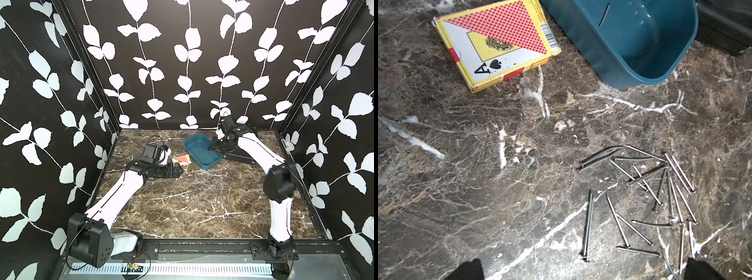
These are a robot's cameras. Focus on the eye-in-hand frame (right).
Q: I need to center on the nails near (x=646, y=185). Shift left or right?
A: right
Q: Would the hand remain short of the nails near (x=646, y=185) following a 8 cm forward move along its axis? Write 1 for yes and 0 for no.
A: 1
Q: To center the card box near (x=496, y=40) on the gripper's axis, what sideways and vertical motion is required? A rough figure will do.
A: left by 9 cm, up by 8 cm
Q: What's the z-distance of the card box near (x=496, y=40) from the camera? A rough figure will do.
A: 22 cm
